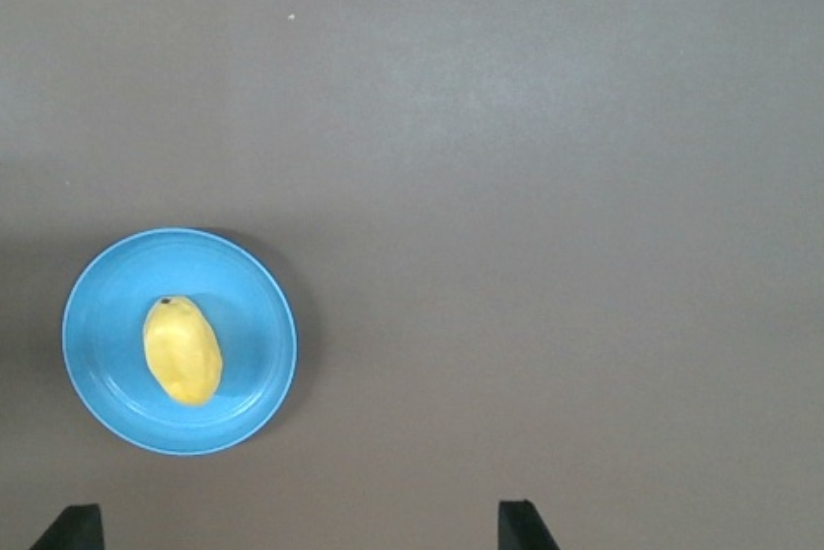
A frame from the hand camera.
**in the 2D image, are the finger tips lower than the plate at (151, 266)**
yes

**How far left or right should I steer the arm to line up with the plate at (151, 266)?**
left 148 mm

